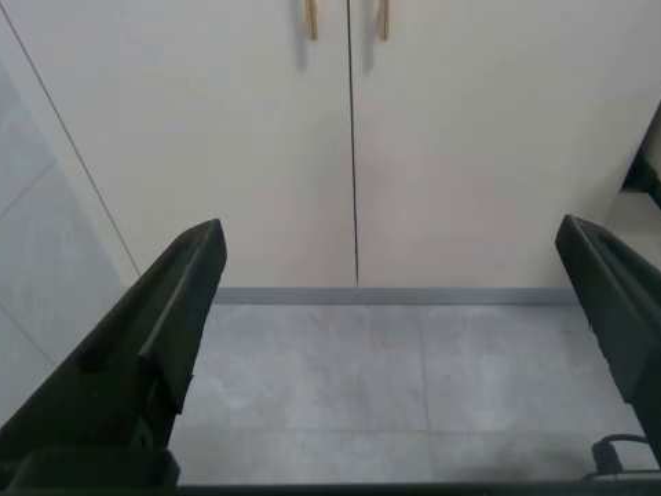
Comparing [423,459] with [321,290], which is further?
[321,290]

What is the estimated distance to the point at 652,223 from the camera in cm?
70.2

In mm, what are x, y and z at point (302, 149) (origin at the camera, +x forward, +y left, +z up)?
(653, 39, 140)

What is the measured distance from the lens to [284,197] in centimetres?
71.3

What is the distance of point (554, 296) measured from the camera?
3.030 feet

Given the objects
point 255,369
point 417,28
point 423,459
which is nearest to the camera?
point 417,28

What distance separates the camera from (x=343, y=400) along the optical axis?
831mm

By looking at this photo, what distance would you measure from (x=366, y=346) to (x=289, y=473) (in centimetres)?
28.2

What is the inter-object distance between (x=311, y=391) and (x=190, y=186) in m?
0.426

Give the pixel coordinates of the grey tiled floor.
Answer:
(333, 372)

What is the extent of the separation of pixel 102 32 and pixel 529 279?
75.4 centimetres

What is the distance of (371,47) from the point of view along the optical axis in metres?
0.551

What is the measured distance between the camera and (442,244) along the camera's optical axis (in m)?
0.770

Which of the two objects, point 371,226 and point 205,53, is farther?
point 371,226

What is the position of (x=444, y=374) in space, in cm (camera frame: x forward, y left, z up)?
(85.9, -22.0, -24.3)

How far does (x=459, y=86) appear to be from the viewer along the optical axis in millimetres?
577

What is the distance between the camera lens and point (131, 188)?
0.708 m

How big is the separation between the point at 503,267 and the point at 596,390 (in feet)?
0.966
